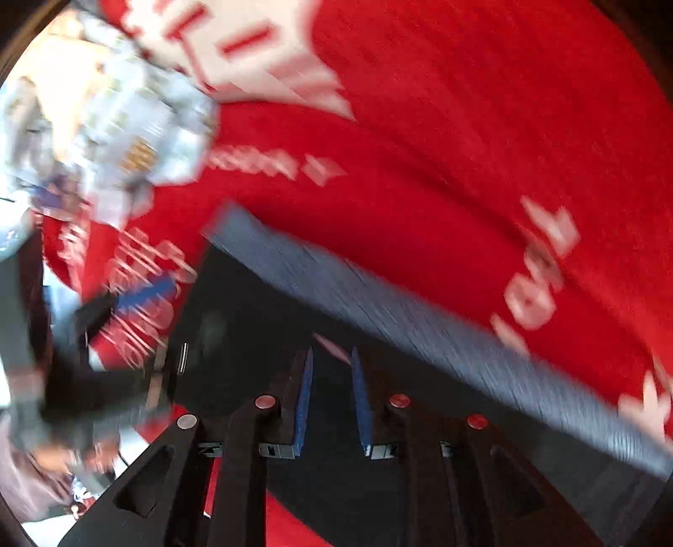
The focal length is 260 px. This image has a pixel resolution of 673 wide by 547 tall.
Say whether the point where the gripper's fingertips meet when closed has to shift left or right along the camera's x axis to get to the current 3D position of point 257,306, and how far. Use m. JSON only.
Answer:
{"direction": "left", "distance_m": 0.053}

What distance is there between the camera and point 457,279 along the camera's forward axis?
0.158 meters

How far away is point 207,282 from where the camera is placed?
19.7 cm

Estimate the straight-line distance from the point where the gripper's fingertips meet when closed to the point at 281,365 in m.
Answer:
0.052

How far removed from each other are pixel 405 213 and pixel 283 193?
9.9cm

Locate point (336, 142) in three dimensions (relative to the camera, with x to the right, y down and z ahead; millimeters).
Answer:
(5, -119, 192)

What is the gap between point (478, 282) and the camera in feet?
0.505

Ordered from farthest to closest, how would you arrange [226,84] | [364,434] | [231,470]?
[226,84] → [364,434] → [231,470]

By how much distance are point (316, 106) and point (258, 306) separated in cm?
17.5

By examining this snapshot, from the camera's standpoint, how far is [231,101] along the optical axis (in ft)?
0.731

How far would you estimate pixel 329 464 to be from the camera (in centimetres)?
14.1

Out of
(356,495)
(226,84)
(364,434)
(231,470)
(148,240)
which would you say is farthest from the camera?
(148,240)

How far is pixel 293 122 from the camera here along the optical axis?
8.03 inches

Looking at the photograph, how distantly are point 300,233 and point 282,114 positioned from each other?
5.00 inches

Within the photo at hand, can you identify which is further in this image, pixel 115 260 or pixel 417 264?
pixel 115 260

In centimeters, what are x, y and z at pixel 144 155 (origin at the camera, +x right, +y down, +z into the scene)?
(-24.6, -17.1, 24.3)

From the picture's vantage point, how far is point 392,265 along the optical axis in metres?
0.173

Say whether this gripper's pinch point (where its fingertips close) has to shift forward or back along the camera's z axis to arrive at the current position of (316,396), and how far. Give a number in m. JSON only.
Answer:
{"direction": "forward", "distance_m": 0.025}

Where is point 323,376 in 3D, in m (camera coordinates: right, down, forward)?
(-0.004, 0.057, 0.156)

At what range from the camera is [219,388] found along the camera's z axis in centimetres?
17.5

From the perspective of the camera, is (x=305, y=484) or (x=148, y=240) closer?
(x=305, y=484)

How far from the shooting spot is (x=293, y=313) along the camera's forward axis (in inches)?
6.73

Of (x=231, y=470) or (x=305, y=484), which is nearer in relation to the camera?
(x=231, y=470)

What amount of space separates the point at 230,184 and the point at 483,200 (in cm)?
21.2

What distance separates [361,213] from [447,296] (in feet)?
0.278

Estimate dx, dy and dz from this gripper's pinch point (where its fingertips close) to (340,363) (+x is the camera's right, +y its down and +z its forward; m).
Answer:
(0.005, 0.012, 0.027)

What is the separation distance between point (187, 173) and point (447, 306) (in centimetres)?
28.6
